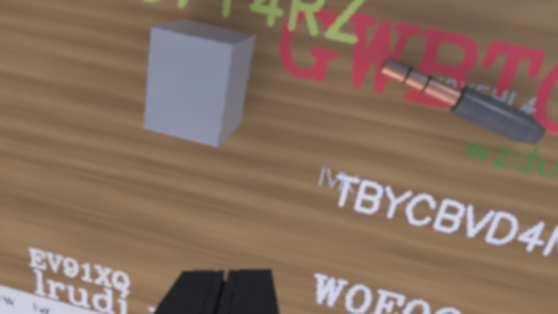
Tell me whether the point at (127,289) is closer to the camera than the point at (446,81). -> no
Which is closest to the camera between the block near (196,81) and the point at (196,249)? -> block near (196,81)
depth from camera for the plug near (470,104)
(in m) Leave out the unit. -> 0.173
From the camera, how far is the point at (92,191) in m? Leave out the unit. -> 0.223
distance the block near (196,81) and the plug near (470,104)
(in m) Leave out the unit. -> 0.095
Distance from the point at (92,191) to the point at (446,81) in m? Leave out the unit. -> 0.160
